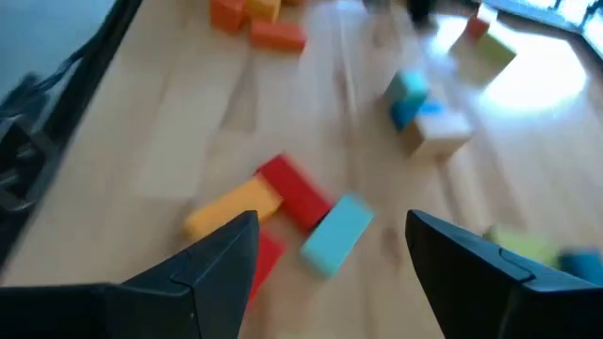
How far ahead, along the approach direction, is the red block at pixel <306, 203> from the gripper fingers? About 4.3 inches
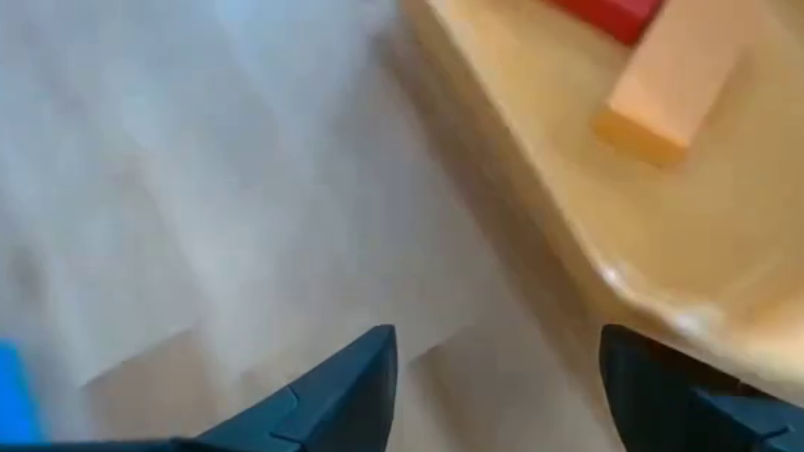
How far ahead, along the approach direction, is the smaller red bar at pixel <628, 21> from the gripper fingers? About 3.4 inches
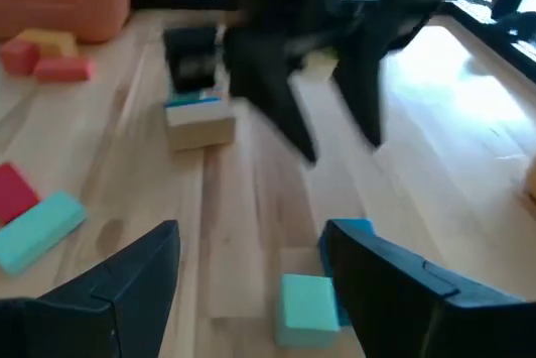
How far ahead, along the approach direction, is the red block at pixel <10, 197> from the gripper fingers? About 5.0 inches
